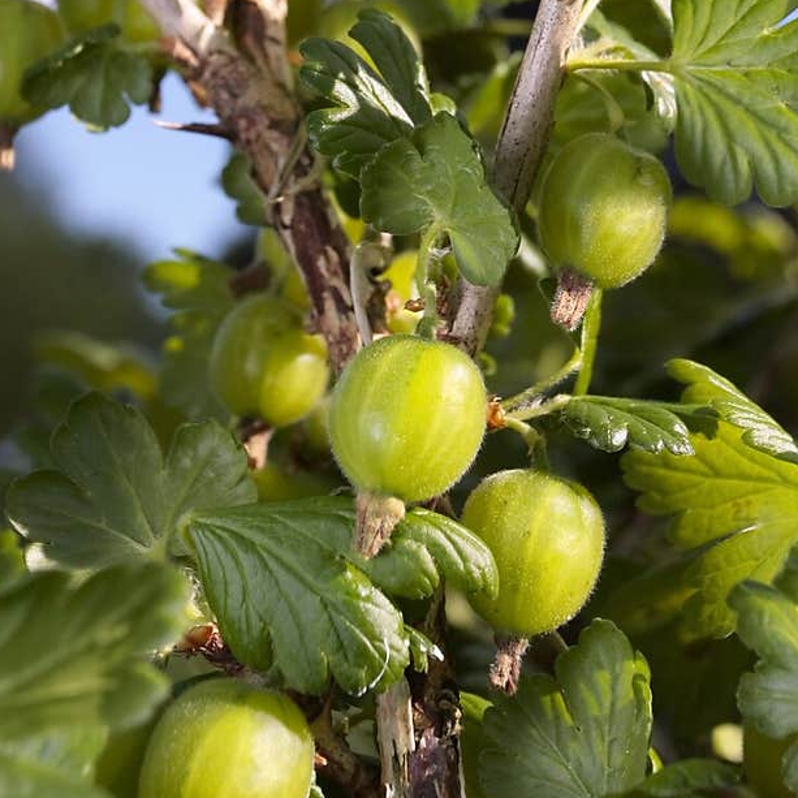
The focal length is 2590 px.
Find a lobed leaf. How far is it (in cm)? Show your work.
Position in the image: (125, 486)
Edges: (11, 512), (244, 461)
Apparent size = sqrt((244 - 11)**2 + (512 - 461)**2) = 239 px
True size ~ 2.4 cm
Distance from the camera = focal length * true size / apparent size = 2590 * 2.4 / 239 = 26.0 cm
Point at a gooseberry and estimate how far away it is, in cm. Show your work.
Position in the image: (405, 426)
Edges: (361, 551), (434, 341)
Apparent size = sqrt((434 - 361)**2 + (551 - 341)**2) = 222 px
True size ~ 2.0 cm
Distance from the camera = focal length * true size / apparent size = 2590 * 2.0 / 222 = 23.3 cm
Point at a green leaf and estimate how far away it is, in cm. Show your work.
Position in the image: (723, 509)
Edges: (680, 633), (767, 415)
Apparent size = sqrt((767 - 680)**2 + (633 - 415)**2) = 235 px
True size ~ 2.4 cm
Distance from the camera = focal length * true size / apparent size = 2590 * 2.4 / 235 = 26.5 cm
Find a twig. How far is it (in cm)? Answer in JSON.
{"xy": [178, 20], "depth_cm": 28.8}
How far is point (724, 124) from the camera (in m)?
0.258
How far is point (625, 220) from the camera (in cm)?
25.3
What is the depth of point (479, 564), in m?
0.238
